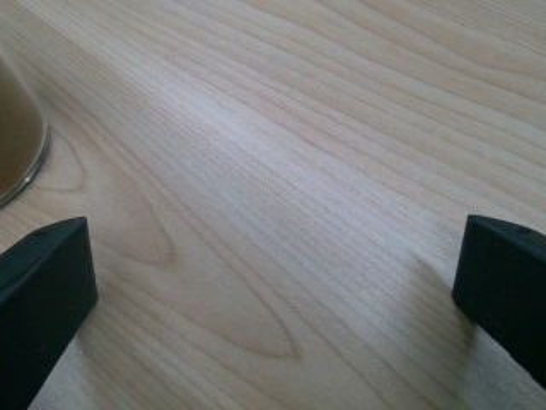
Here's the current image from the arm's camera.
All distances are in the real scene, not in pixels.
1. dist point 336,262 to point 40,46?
Point 40,46 lies at a distance from point 336,262 of about 0.166 m.
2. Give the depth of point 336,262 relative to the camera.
The distance from the camera to point 336,262 is 0.128 m.
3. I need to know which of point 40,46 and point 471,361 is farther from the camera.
Of point 40,46 and point 471,361, the one farther from the camera is point 40,46.
